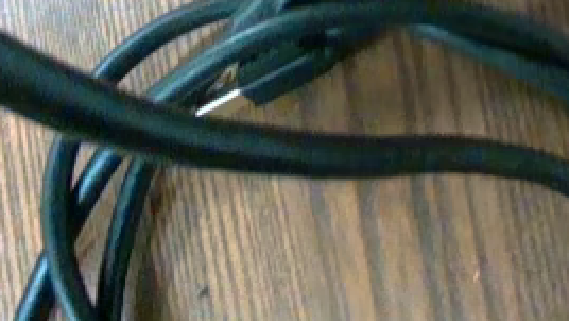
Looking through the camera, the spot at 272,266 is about 6 in away.
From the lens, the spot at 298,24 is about 5 in away.
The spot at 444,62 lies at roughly 5 in from the camera.
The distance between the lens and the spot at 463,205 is 5 in.
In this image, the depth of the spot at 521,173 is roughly 5 in.
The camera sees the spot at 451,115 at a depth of 5 in.
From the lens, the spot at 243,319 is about 6 in away.
